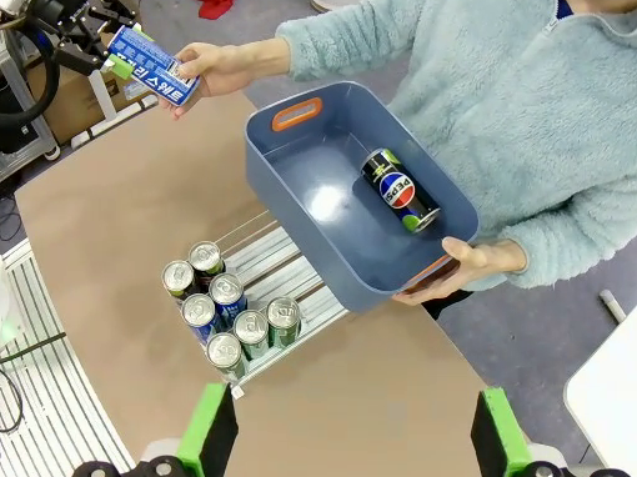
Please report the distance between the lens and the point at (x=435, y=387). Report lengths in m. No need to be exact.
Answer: I'd say 0.75 metres.
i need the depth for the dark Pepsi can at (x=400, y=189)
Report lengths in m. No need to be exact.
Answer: 0.59 metres from the camera.
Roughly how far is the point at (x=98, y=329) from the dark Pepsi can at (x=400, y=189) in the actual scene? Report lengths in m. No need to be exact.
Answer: Roughly 0.60 metres in a straight line.
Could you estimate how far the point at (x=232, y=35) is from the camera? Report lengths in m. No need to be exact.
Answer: 2.40 metres from the camera.
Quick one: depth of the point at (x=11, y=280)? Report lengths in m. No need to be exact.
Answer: About 0.93 metres.
